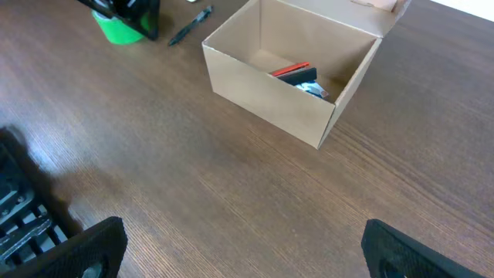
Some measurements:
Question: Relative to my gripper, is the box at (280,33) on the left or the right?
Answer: right

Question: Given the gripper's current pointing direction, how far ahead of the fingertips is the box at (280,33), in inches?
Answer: 14.6

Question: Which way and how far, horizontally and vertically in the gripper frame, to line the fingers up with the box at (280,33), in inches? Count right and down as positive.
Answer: [2.2, -2.2]

